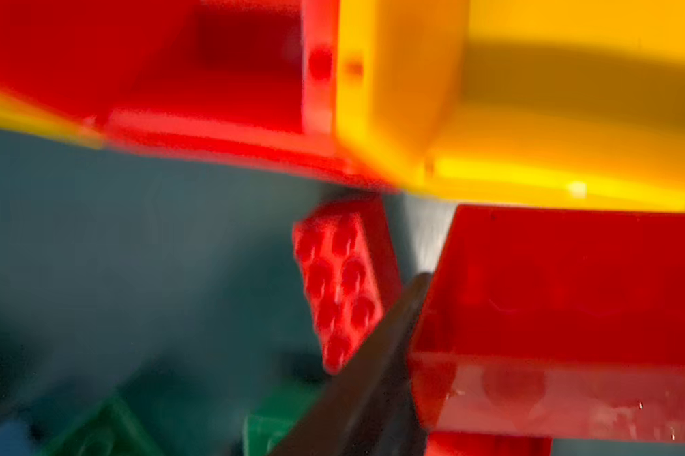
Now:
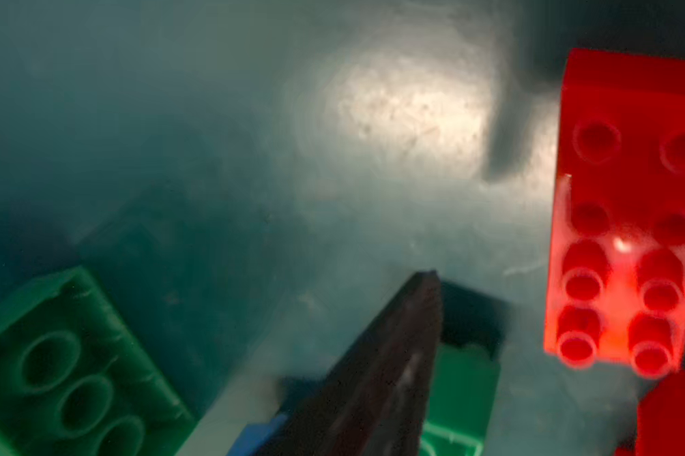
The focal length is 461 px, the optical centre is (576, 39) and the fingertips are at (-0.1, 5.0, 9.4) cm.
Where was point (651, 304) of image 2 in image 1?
[352, 323]
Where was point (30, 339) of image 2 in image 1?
[84, 443]
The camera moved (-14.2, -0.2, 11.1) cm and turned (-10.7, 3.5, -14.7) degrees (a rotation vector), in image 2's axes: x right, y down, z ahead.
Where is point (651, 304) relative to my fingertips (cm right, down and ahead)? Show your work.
Same point in image 1: (352, 323)
Lens distortion: small
With the camera's turn undone = (352, 323) rotated by (10.7, -3.5, 14.7) degrees = (284, 160)
Shift in x = 284 - 651 = -367 px
Pixels from centre = 284 - 576 = -292 px
Depth = (focal length * move right - pixels from centre * move ahead) / shift = (461 * (-14.2) - (-292) * 11.1) / (-367) = (-6546.2 - (-3241.2)) / (-367) = -3305 / (-367) = 9.0 cm
Right of the camera: about 1.5 cm
Down from the camera: about 4.9 cm
From the fingertips = (right, down, depth) - fingertips = (1.5, 4.9, 9.0) - (-0.1, 5.0, 9.4) = (1.6, -0.1, -0.4) cm
Between the fingers? yes
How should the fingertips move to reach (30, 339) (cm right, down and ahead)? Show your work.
Same point in image 1: (84, 443)
Lens distortion: small, but non-square pixels can throw off triangulation
Estimated depth: about 12.3 cm
Right of the camera: about -14.6 cm
Down from the camera: about 7.5 cm
From the fingertips = (right, down, depth) - fingertips = (-14.6, 7.5, 12.3) - (-0.1, 5.0, 9.4) = (-14.5, 2.5, 2.9) cm
Between the fingers? no
